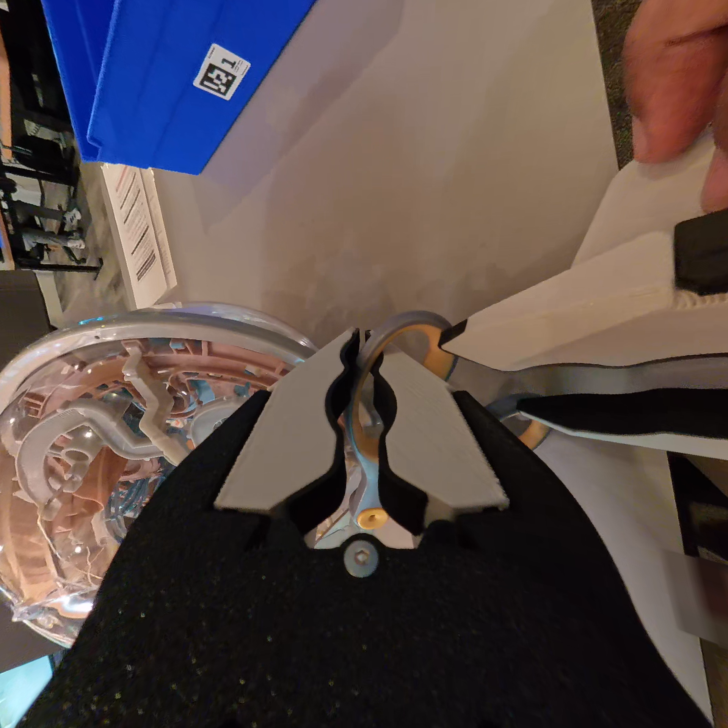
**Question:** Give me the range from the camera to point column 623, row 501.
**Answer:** About 6 inches.

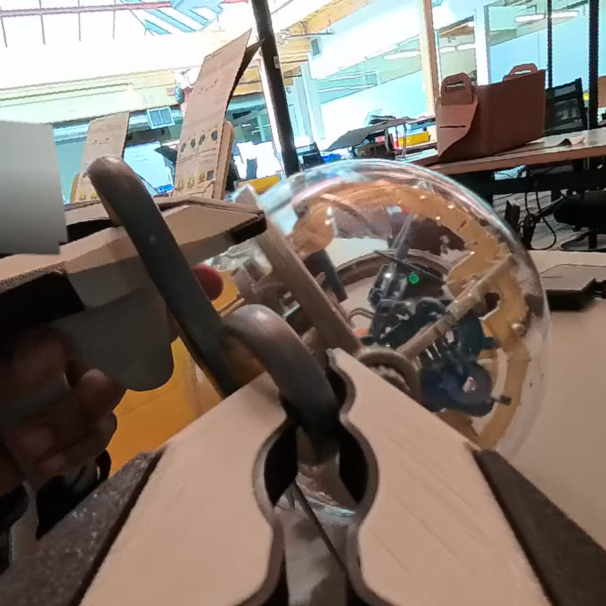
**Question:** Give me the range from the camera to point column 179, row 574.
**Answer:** About 3 inches.

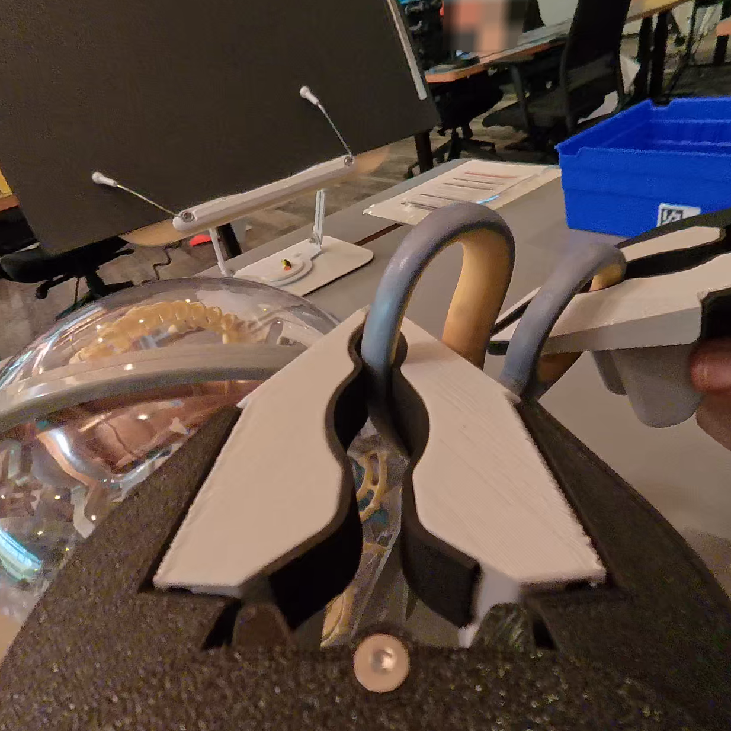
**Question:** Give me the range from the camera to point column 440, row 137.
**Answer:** About 142 inches.

